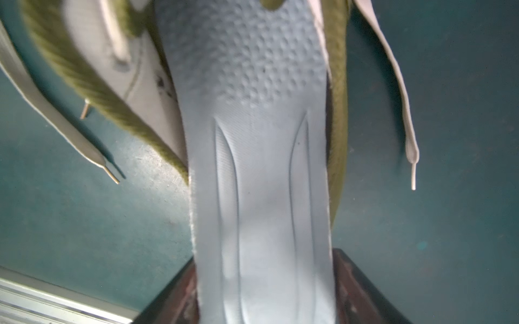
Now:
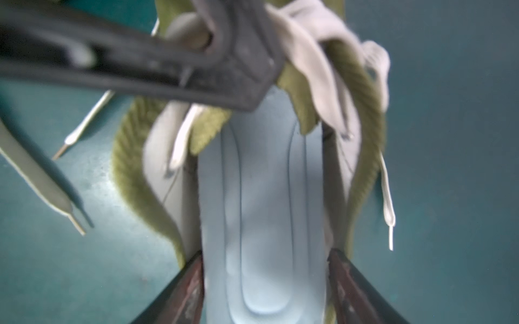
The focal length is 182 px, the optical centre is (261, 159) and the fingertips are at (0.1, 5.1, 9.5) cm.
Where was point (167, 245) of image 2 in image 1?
[185, 192]
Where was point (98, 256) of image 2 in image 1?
[133, 201]
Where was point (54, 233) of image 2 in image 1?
[97, 183]
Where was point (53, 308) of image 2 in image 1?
[111, 243]
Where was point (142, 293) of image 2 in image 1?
[172, 234]
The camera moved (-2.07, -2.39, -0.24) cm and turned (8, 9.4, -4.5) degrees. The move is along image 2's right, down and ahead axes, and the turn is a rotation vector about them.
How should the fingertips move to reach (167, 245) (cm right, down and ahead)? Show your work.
Match in image 1: (185, 192)
Lens distortion: small, but non-square pixels can throw off triangulation
Depth ~ 15.6 cm
Right of the camera ~ -8.1 cm
Down from the camera ~ 6.9 cm
Offset = (right, down, depth) - fingertips = (-8.1, 6.9, 15.6) - (0.1, 5.1, 9.5) = (-8.2, 1.8, 6.1) cm
Is that point where the fingertips would close? no
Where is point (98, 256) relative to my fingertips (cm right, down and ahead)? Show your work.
Match in image 1: (133, 201)
Lens distortion: small, but non-square pixels can throw off triangulation
Depth ~ 15.1 cm
Right of the camera ~ -13.6 cm
Down from the camera ~ 7.5 cm
Offset = (right, down, depth) - fingertips = (-13.6, 7.5, 15.1) - (0.1, 5.1, 9.5) = (-13.7, 2.4, 5.6) cm
Is that point where the fingertips would close? no
